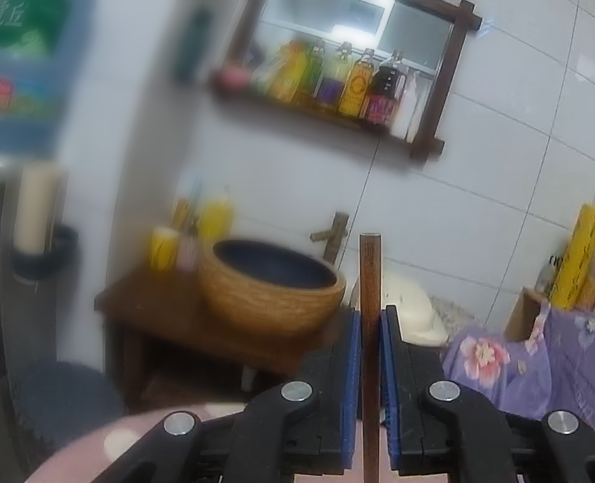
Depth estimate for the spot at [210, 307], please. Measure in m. 0.926
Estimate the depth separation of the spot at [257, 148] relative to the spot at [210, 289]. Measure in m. 0.297
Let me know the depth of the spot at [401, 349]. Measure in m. 0.094
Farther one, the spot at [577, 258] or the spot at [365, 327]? spot at [577, 258]
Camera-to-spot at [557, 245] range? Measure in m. 1.196
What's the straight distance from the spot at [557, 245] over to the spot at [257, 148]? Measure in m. 1.148
